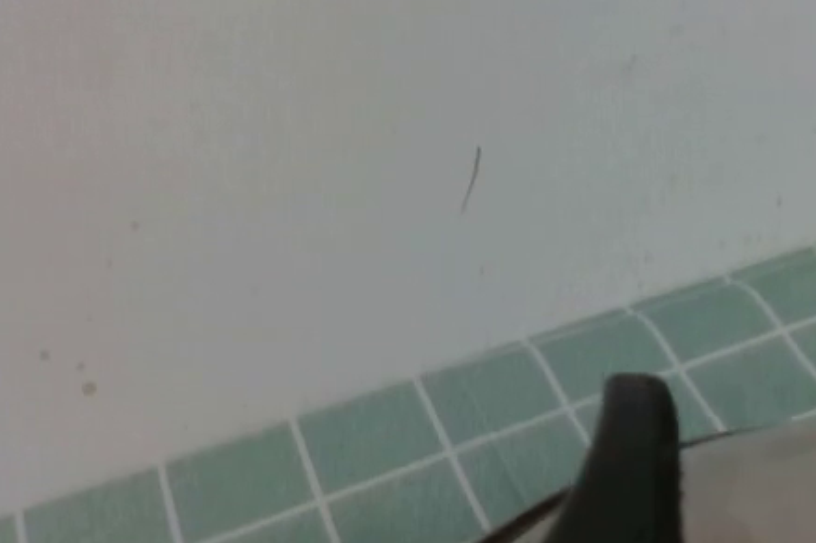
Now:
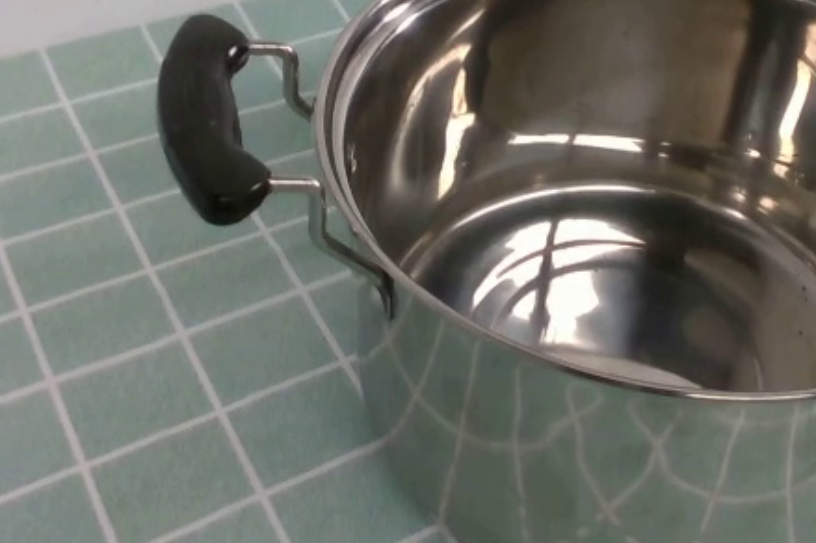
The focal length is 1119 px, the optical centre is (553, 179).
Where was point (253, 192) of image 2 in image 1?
out of view
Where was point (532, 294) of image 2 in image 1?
out of view
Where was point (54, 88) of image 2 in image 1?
out of view
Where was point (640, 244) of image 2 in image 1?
out of view
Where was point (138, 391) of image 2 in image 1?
out of view
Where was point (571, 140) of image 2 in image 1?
out of view
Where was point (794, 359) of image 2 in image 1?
out of view
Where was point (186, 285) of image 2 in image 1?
out of view
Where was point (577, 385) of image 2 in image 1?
out of view
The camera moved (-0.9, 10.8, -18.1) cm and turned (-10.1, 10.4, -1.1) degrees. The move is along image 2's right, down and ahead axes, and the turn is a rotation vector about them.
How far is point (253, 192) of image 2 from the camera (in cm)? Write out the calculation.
In image 1: out of view, so can't triangulate
Depth by eye ≈ 28.0 cm
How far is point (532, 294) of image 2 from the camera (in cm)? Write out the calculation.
In image 1: out of view, so can't triangulate
Depth by eye ≈ 45.6 cm
